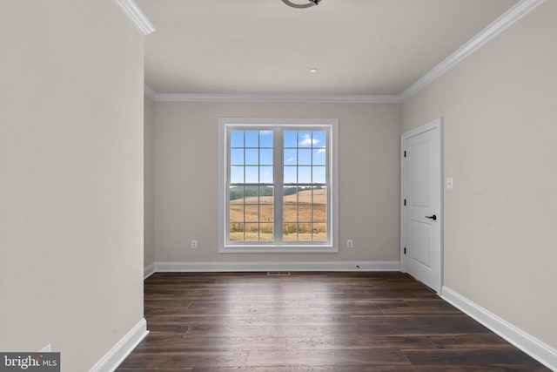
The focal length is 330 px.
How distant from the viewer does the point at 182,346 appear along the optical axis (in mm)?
2668

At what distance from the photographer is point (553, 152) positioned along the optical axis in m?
2.36

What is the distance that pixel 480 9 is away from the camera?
2.67 metres

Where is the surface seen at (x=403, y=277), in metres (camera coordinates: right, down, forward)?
(1.81, 1.32, 4.77)

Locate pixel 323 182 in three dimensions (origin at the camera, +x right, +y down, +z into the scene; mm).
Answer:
(721, -56, 5289)

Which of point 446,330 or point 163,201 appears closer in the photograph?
point 446,330

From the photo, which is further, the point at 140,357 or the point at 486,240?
the point at 486,240

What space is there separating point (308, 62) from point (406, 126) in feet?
6.75

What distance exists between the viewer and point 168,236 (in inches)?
200

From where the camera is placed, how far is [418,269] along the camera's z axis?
182 inches

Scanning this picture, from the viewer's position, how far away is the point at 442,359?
8.07 ft

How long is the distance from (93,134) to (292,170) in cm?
351

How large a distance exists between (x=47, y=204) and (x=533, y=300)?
334cm

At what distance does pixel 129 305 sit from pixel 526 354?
3.11 m

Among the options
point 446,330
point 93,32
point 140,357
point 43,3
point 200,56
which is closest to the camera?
point 43,3

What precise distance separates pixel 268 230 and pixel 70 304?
11.7 feet

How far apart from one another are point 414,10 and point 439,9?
188mm

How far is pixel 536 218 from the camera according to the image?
2.51 m

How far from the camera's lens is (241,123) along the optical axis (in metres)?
5.13

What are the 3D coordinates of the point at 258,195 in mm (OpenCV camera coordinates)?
(-328, 154, 5273)

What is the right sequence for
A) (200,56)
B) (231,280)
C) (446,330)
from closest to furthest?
(446,330), (200,56), (231,280)

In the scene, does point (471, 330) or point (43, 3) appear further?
point (471, 330)

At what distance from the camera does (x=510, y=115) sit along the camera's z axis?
2.79 meters
